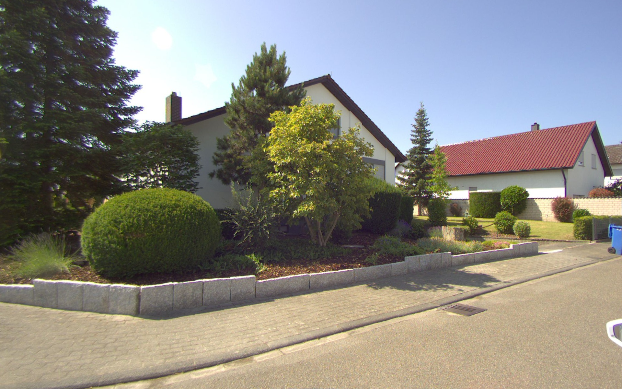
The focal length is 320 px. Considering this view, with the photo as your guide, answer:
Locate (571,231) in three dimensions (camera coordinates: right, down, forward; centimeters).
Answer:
(1231, 158, 1523)

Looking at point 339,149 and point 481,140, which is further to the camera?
point 481,140

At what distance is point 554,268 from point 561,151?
23.5 metres

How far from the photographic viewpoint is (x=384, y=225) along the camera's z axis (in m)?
11.4

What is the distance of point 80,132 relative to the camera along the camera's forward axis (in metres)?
9.06

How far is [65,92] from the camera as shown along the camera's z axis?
28.4 feet

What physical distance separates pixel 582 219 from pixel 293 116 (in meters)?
14.5

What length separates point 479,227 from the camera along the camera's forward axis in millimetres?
17606

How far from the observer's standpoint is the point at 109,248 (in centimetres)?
513

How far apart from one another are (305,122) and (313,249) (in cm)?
285

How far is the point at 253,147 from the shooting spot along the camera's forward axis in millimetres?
7745

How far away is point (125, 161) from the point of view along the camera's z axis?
29.8ft

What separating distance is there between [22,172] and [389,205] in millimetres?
10596

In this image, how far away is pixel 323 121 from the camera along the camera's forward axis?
7.62 m

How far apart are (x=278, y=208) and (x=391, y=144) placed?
14.1m

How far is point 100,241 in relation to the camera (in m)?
5.18

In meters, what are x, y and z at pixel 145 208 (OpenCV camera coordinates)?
(-2.85, 0.20, 5.41)

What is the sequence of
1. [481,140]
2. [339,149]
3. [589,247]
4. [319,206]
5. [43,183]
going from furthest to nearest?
1. [481,140]
2. [589,247]
3. [43,183]
4. [339,149]
5. [319,206]

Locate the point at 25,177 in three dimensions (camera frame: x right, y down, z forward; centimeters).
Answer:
(-718, -48, 797)

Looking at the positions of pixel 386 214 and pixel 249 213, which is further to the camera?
pixel 386 214

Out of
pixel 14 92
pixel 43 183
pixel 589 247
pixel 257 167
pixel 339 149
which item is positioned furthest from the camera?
pixel 589 247

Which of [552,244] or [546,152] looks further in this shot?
[546,152]

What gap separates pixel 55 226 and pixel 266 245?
19.8 feet
